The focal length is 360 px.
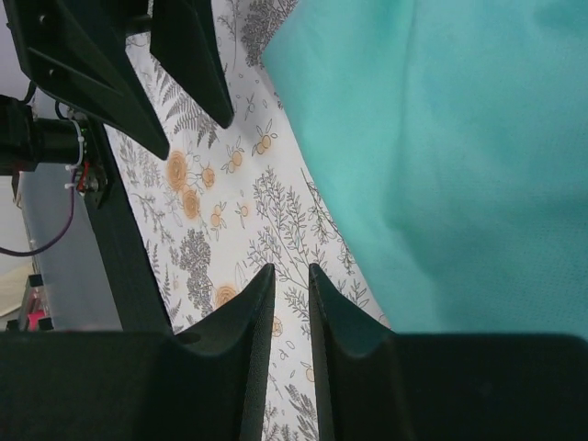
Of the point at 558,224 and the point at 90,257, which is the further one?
the point at 90,257

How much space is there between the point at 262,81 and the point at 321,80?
6.9 centimetres

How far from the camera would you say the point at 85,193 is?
0.554m

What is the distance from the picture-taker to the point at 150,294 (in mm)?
420

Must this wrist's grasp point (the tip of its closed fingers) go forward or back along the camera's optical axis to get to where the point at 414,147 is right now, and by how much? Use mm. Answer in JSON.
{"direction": "forward", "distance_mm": 24}

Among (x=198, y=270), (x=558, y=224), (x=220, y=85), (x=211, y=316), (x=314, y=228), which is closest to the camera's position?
(x=211, y=316)

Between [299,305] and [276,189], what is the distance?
0.084 meters

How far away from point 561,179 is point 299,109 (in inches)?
5.67

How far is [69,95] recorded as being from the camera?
0.633 feet

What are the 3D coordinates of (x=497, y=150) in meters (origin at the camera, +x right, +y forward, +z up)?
(0.083, 0.147, 0.030)

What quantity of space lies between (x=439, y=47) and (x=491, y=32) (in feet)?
0.070

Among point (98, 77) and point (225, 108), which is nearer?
point (98, 77)

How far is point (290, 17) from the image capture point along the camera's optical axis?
0.718 feet

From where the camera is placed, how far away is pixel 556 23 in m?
0.138

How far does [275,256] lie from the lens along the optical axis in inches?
10.53

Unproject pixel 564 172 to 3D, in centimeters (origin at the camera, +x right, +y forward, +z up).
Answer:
(10.0, 13.2, 1.9)

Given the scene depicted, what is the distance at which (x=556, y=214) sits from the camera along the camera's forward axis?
0.439 feet

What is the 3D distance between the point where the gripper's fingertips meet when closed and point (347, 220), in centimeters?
7.2

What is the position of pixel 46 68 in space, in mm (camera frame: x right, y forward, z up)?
(-130, 186, 82)

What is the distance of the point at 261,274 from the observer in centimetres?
13.3

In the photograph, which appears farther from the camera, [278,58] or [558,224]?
[278,58]

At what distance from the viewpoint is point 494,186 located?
0.147 m

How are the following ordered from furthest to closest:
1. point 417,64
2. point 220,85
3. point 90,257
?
point 90,257 > point 220,85 > point 417,64

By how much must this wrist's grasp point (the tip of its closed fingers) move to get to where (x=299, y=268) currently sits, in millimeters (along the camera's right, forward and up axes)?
(5, 102, -11)

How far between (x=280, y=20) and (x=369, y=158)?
0.125m

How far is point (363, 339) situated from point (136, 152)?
0.413 meters

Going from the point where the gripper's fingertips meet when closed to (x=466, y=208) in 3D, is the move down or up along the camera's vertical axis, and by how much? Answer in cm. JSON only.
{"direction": "up", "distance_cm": 2.6}
